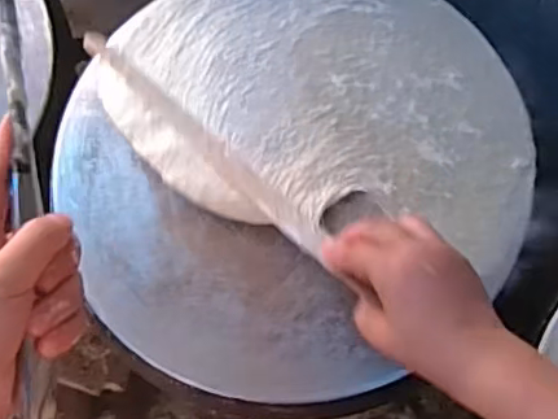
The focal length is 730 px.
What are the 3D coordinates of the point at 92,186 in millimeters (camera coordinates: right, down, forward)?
(-149, -19, 586)

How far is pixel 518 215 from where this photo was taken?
0.549 meters

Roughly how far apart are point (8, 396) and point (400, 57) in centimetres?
39.5

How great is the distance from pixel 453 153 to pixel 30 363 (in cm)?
35.2

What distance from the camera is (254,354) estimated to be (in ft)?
1.750

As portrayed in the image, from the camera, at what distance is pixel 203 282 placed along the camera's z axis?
550mm

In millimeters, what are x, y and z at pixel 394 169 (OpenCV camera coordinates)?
(90, -32, 566)

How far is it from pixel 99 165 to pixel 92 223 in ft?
0.159

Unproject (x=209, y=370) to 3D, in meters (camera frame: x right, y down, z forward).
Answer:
(-0.050, 0.115, 0.533)

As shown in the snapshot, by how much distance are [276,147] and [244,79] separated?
0.227ft

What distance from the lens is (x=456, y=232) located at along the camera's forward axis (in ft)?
1.794

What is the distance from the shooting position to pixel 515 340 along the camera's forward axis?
42.8 centimetres

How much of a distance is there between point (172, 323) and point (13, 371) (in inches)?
7.31

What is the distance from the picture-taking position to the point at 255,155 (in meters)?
0.573

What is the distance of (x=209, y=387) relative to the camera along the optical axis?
0.531m

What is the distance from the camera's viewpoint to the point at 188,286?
55.0 centimetres

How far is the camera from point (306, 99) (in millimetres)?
589

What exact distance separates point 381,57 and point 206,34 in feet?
0.494
